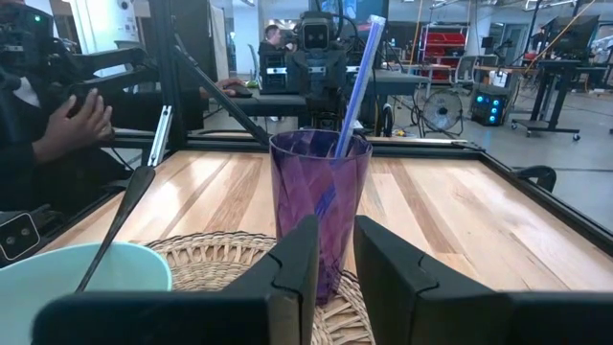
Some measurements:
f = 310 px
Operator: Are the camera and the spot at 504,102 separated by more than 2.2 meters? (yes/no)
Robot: Yes.
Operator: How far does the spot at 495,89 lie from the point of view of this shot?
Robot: Approx. 4.31 meters.
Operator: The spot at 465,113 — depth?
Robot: Approx. 4.80 meters.
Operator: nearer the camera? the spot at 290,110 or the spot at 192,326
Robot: The spot at 192,326.
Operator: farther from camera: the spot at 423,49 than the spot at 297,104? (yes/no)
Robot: Yes.
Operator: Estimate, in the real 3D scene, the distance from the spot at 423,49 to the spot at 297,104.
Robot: Approx. 4.48 meters.
